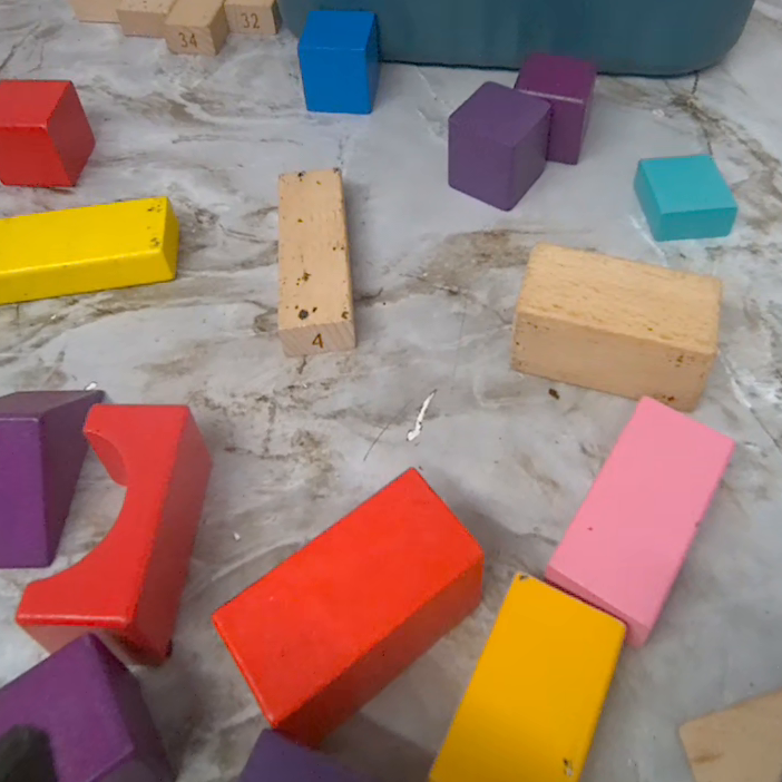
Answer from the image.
**Question:** need width of the teal cube seen at <681, 189>
[m]
**Answer:** about 0.032 m

**Question:** How far back from the lens is the teal cube seen at <681, 189>? [m]
**Answer:** about 0.278 m

